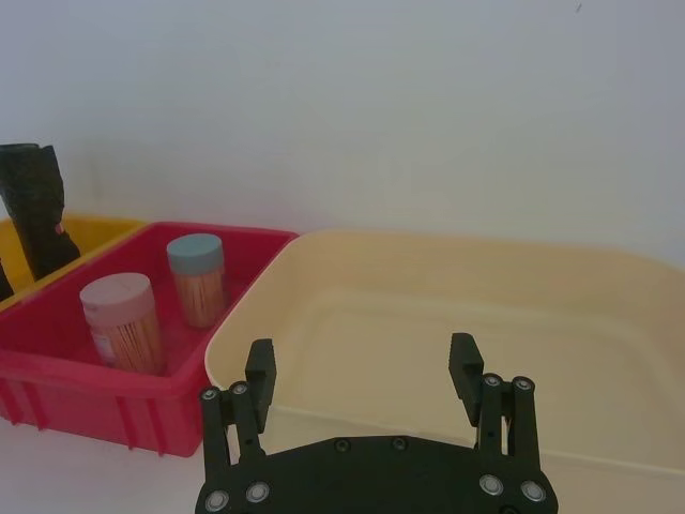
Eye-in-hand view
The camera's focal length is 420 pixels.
**Work out how far the cream tub @ (450, 311) is from the camera's viewpoint. Answer in a sentence.**
I'd say 43.9 cm.

**Okay, the point at (301, 428) versus the point at (446, 351): which one's closer to the camera? Answer in a sentence.**
The point at (301, 428) is nearer the lens.

**the point at (603, 376) further from lens than the point at (512, 198)**
no

**From this vantage point, how far off is the point at (541, 40)? Tell me briefly.**
Approximately 35.2 cm.

**Need depth of the point at (233, 345) from the camera. Answer in a sentence.**
I'd estimate 29.8 cm.

**What is the true 3D distance from the cream tub @ (450, 311) to the point at (233, 345)? Tell me briefly.**
Somewhere around 23.5 cm.

**The point at (512, 198) from the point at (446, 351), distance? Answer in a sentence.**
The distance is about 16.1 cm.

**Find the distance between the point at (609, 183) and the camera. Tell me briefly.**
Close to 38.7 cm.

